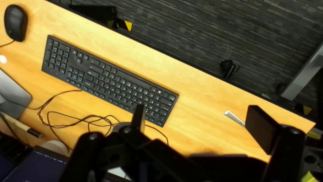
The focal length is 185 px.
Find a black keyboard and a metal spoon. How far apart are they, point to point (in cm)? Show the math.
Black keyboard: pixel (109, 82), depth ≈ 60.2 cm
Metal spoon: pixel (235, 118), depth ≈ 56.1 cm
Difference across the image ≈ 40.8 cm
Depth difference = 60.2 − 56.1 = 4.1 cm
Distance = √(difference across the image² + depth difference²) = √(40.8² + 4.1²) = 41.0 cm
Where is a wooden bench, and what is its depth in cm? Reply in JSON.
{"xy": [207, 106], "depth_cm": 56.5}
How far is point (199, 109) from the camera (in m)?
0.573
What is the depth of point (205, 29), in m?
1.233
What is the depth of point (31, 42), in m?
0.631
